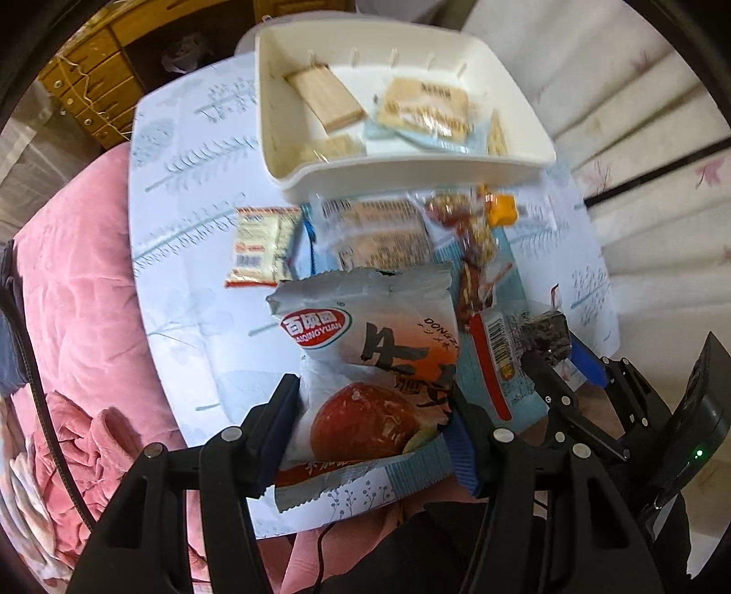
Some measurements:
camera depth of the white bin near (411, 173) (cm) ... 23.6
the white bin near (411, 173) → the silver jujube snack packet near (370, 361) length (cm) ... 20.7
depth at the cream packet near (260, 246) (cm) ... 24.8
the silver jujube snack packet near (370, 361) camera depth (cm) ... 9.1
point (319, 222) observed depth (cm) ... 23.2
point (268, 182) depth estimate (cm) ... 26.4
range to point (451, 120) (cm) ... 26.0
